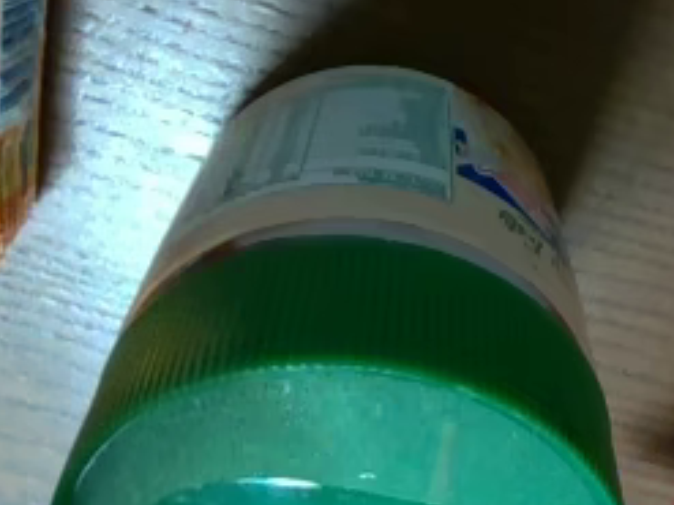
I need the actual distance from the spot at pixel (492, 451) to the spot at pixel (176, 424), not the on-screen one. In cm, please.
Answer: 3.1 centimetres.
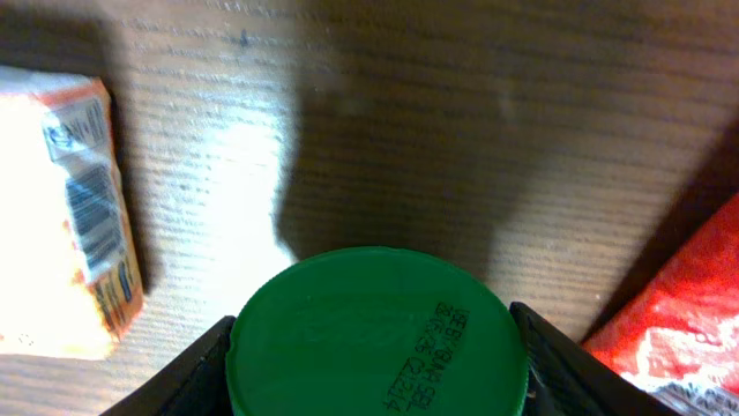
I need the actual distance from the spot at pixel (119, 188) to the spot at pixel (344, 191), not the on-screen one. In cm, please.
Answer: 6.1 centimetres.
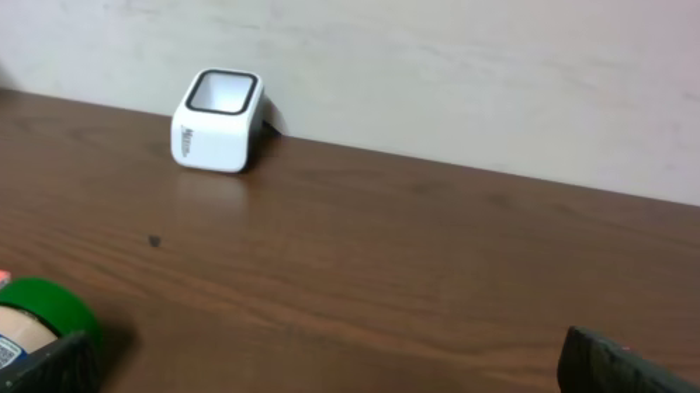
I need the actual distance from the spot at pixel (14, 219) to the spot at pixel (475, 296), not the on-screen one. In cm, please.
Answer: 41.1 centimetres.
